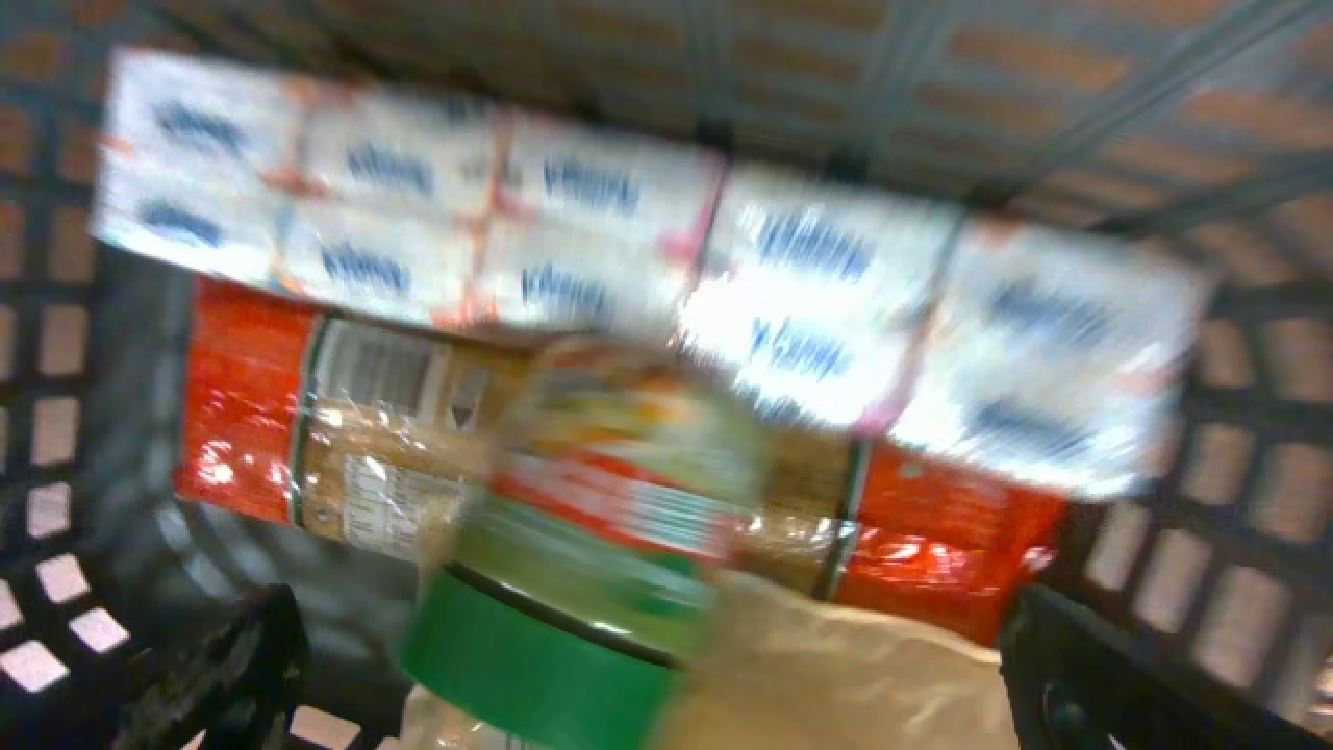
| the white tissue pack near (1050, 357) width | 5.1 cm |
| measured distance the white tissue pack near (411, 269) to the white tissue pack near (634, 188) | 5.8 cm |
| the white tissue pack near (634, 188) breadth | 2.4 cm |
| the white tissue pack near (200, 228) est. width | 2.1 cm |
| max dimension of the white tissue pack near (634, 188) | 5.0 cm |
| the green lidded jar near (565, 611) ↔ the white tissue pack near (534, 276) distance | 7.5 cm |
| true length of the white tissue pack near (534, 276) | 4.9 cm |
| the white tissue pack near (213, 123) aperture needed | 2.8 cm |
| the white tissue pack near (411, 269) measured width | 2.5 cm |
